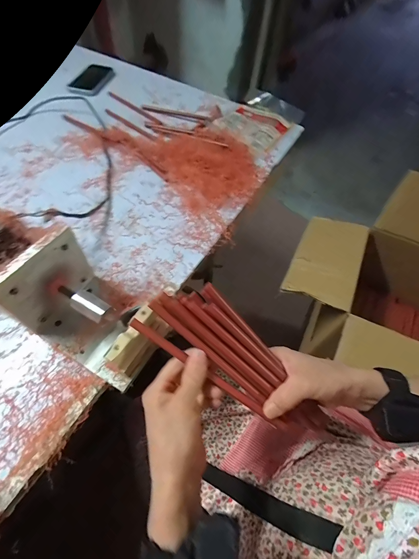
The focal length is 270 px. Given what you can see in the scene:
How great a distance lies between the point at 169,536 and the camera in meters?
0.212

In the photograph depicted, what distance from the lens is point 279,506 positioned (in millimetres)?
304

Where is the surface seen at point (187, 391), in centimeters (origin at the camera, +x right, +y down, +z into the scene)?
(-2.1, 10.7, 25.7)

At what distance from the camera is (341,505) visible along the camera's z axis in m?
0.278

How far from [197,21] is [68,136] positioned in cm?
118.1

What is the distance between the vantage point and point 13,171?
545 mm

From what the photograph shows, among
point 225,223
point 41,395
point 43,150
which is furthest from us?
point 43,150

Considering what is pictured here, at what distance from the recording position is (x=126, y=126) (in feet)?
2.146

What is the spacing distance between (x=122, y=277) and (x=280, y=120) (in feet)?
1.913

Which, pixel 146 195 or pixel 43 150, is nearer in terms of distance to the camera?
pixel 146 195

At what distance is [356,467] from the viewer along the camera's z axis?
31.5 cm

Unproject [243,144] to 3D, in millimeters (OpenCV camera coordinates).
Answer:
(79, -312, 625)

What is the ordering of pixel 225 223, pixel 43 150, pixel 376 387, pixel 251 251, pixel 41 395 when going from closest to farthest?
1. pixel 376 387
2. pixel 41 395
3. pixel 225 223
4. pixel 43 150
5. pixel 251 251

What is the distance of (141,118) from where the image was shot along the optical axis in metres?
0.672

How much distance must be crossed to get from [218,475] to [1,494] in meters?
0.262

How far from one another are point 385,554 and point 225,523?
0.106 m

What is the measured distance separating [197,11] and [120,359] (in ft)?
5.451

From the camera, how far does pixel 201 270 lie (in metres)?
0.952

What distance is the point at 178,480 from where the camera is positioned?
226 millimetres

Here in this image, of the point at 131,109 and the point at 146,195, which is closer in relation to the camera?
the point at 146,195

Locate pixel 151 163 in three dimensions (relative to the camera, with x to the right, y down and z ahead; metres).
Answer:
(-0.125, -0.252, 0.583)

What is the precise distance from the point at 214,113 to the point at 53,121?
1.292ft

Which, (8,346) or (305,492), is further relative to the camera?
(8,346)
